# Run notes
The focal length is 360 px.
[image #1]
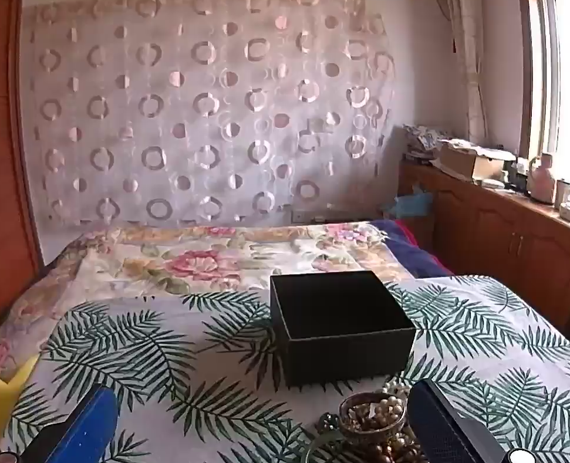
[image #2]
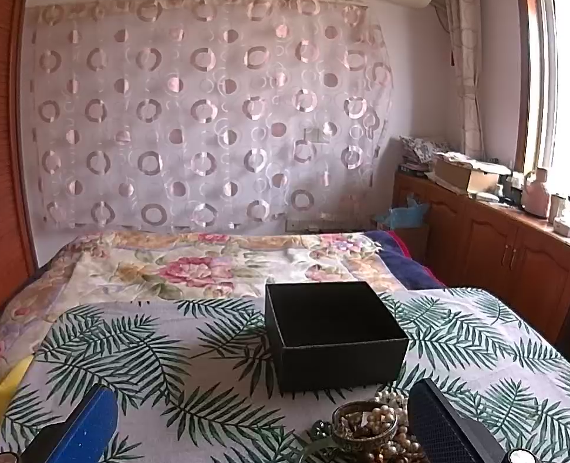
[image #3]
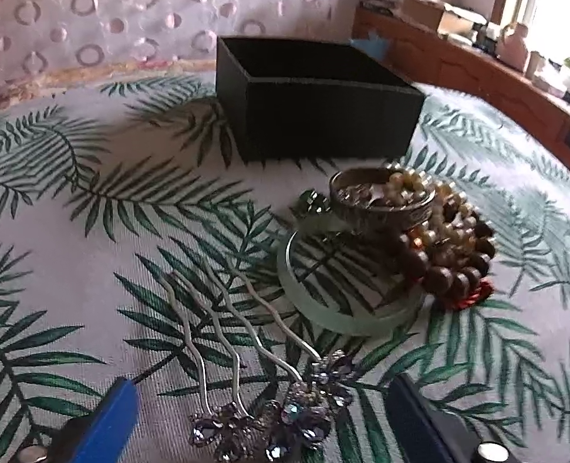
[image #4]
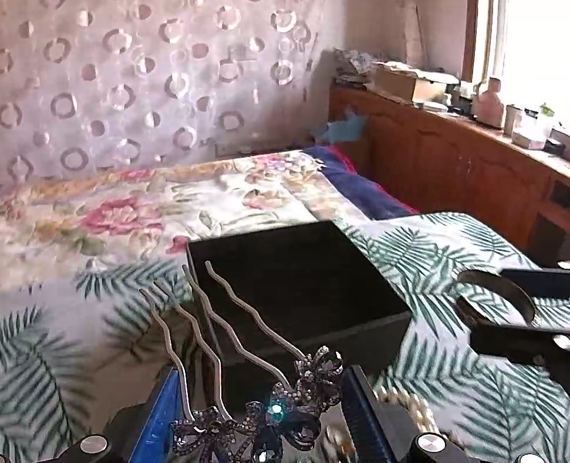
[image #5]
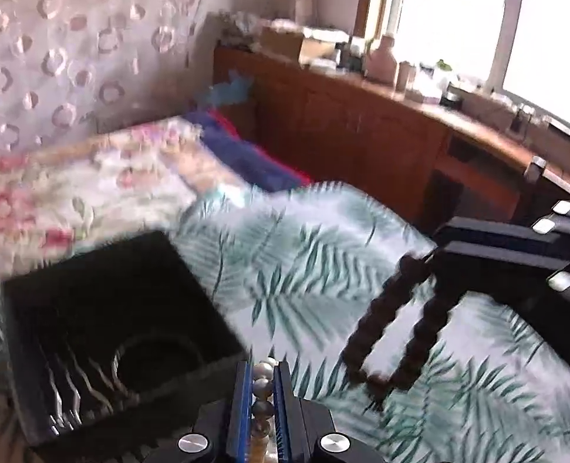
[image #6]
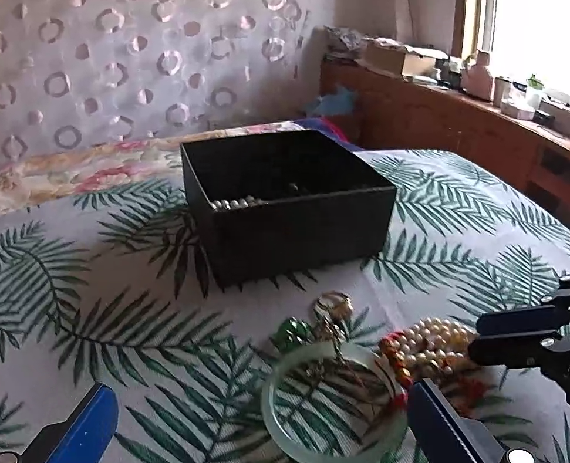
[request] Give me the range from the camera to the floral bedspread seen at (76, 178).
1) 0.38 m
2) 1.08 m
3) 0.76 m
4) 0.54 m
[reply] 2) 1.08 m
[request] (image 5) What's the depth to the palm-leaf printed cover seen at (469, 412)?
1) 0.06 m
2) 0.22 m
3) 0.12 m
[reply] 2) 0.22 m
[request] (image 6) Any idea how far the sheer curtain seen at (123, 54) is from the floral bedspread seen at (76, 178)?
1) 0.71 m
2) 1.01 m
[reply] 2) 1.01 m
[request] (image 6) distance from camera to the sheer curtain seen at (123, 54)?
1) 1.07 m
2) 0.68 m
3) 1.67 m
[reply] 3) 1.67 m
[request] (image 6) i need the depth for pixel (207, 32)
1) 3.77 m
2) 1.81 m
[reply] 2) 1.81 m
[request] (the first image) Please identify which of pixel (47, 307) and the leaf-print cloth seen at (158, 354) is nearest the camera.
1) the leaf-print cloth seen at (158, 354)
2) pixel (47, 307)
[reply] 1) the leaf-print cloth seen at (158, 354)
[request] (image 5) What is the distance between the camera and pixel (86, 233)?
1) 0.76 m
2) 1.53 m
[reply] 1) 0.76 m
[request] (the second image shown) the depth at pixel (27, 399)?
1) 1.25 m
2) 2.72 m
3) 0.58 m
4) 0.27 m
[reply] 4) 0.27 m
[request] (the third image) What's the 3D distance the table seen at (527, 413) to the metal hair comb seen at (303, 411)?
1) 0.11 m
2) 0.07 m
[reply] 1) 0.11 m
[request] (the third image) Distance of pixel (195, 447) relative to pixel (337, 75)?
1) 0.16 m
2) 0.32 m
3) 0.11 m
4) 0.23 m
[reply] 2) 0.32 m
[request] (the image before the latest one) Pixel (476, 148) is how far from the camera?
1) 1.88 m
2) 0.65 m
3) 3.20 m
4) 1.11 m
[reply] 4) 1.11 m
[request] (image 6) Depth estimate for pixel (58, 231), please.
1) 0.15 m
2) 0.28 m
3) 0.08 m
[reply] 2) 0.28 m
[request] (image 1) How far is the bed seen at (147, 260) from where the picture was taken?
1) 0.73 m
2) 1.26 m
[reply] 2) 1.26 m
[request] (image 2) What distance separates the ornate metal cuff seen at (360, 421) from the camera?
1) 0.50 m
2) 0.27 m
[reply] 2) 0.27 m
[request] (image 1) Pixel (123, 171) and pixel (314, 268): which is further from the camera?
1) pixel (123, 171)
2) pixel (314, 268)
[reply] 1) pixel (123, 171)
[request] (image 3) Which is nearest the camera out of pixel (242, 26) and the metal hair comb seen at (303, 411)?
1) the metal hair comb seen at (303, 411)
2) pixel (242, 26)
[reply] 1) the metal hair comb seen at (303, 411)
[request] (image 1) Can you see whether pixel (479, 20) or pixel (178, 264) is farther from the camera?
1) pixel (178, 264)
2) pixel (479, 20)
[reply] 2) pixel (479, 20)
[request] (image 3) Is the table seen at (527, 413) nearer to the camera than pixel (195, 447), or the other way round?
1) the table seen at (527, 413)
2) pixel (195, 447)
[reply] 2) pixel (195, 447)
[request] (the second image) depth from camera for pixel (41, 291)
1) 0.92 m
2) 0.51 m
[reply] 1) 0.92 m
